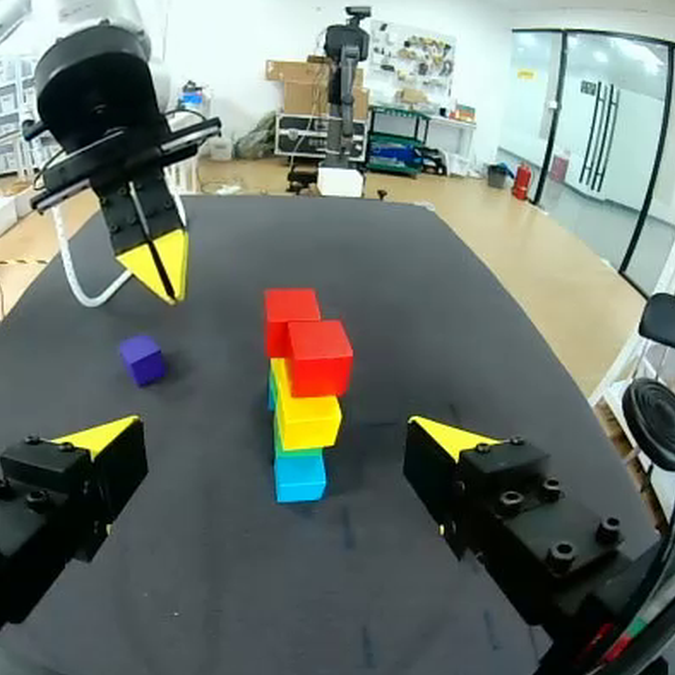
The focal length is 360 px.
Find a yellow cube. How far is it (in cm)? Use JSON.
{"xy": [309, 420], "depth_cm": 18.2}
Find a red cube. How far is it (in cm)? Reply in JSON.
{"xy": [321, 355], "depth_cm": 17.9}
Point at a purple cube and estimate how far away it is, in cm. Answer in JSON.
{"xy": [143, 358], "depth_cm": 28.7}
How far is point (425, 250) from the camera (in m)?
0.55
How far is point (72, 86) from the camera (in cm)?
14.0
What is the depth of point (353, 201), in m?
0.70
